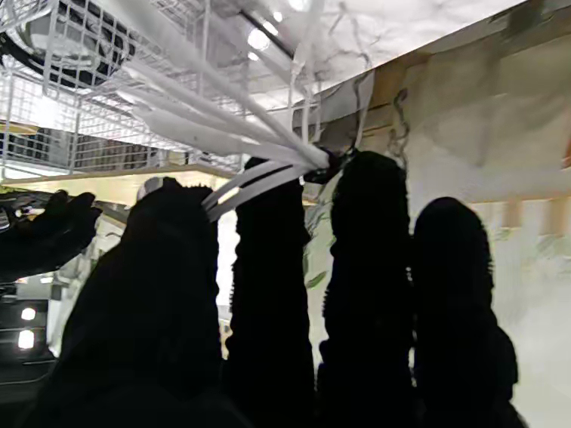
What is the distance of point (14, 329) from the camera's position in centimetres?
553.2

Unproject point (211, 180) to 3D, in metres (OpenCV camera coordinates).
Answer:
(-0.074, -0.033, 0.406)

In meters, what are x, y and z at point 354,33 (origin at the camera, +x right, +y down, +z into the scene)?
(0.078, -0.205, 0.474)

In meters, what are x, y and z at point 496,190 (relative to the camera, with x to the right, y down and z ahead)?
(0.313, -0.035, 0.626)

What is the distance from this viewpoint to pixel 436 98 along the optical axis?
30.44 inches

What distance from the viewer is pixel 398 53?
51.8 centimetres

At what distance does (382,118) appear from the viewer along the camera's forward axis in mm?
874

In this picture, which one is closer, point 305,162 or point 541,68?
point 305,162

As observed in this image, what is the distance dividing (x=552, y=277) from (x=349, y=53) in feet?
1.252

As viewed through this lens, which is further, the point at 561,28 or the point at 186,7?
the point at 561,28

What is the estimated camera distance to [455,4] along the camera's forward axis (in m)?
0.413

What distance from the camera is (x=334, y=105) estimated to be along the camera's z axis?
1025 mm

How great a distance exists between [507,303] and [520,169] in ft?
0.633

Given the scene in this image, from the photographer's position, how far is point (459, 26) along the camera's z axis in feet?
1.482

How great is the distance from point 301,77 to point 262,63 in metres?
0.081

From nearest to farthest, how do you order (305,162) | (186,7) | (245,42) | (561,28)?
(305,162), (186,7), (245,42), (561,28)

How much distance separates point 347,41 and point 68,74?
31.3cm

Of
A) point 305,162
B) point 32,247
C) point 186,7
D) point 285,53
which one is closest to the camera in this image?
point 305,162

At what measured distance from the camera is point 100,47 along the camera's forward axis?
38.8 cm

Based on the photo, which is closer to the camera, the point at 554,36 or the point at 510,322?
the point at 510,322

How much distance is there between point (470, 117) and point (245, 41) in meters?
0.424

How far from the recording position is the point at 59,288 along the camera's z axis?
9.913ft

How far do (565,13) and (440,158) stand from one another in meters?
0.270
